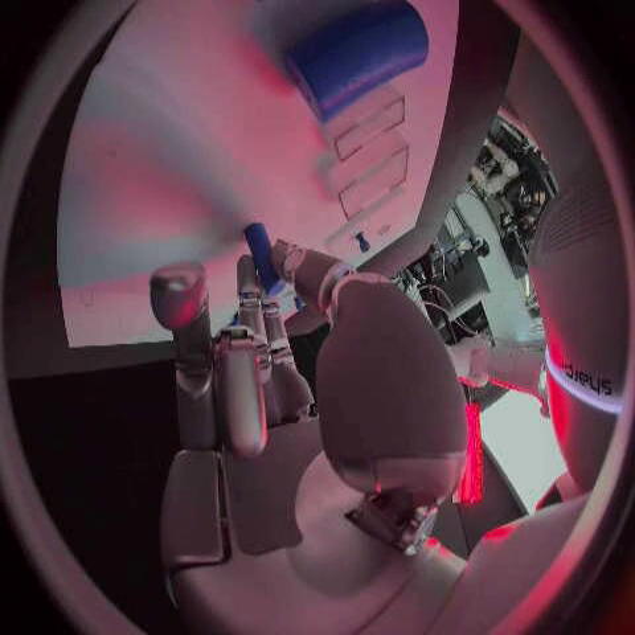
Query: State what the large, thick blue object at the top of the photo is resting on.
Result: The large blue cylindrical object is on a white tabletop.
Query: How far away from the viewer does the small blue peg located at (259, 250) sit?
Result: Around 5 in
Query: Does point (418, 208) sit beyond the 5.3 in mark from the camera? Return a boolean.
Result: True
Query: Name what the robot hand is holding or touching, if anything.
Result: A small blue cylinder
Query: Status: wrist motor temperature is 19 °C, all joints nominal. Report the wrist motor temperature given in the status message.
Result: 19 °C
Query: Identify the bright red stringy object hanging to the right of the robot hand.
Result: It looks like a red tassel.
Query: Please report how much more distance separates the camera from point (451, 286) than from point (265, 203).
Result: Around 45 in
